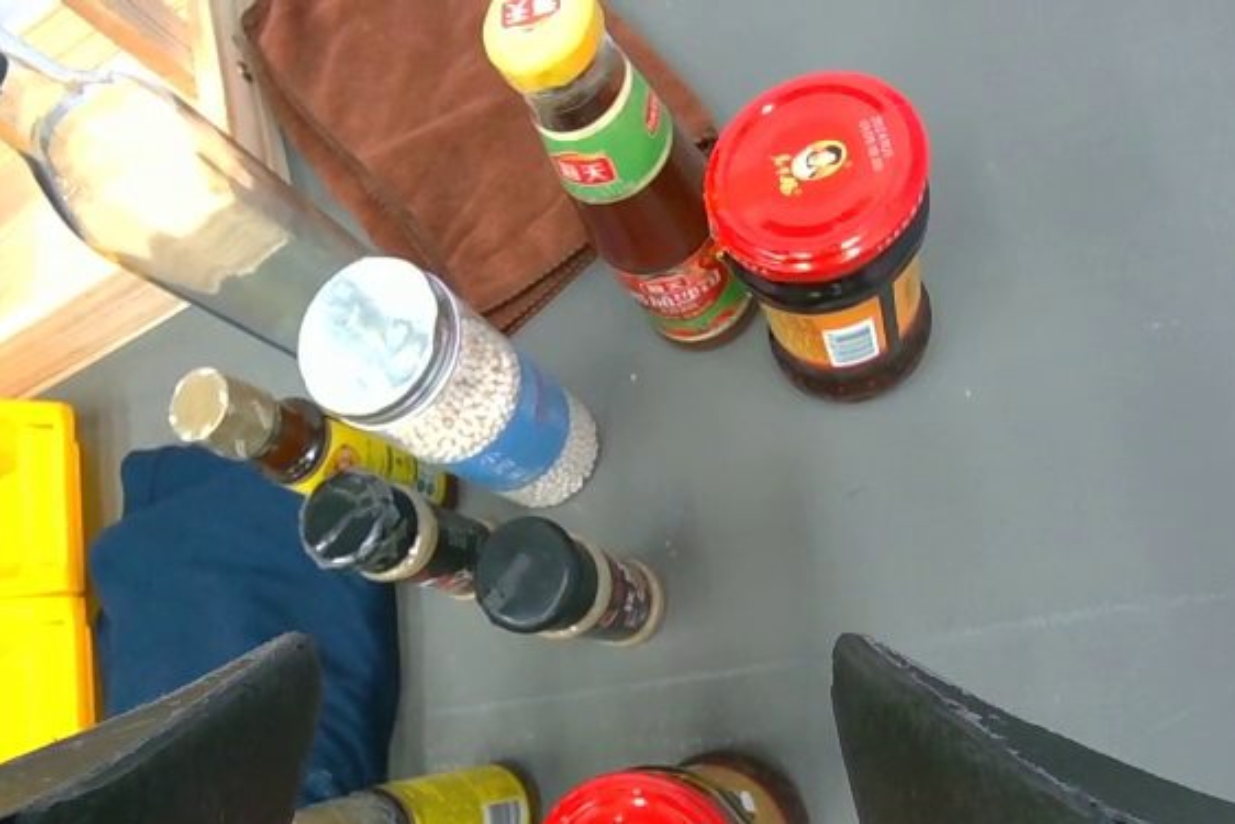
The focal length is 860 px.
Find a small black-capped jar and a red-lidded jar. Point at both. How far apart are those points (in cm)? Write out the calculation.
Small black-capped jar: pixel (548, 583), depth ≈ 29.5 cm
Red-lidded jar: pixel (818, 174), depth ≈ 25.4 cm
Difference across the image ≈ 14.8 cm
Depth difference = 29.5 − 25.4 = 4.1 cm
Total distance = √(difference across the image² + depth difference²) = √(14.8² + 4.1²) = 15.4 cm
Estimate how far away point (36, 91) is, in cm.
26.5
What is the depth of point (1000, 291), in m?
0.36
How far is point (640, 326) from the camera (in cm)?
41.9
